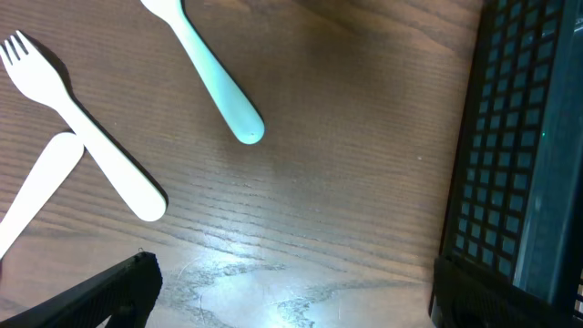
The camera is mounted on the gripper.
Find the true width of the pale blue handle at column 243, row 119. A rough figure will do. Just about 2 centimeters.
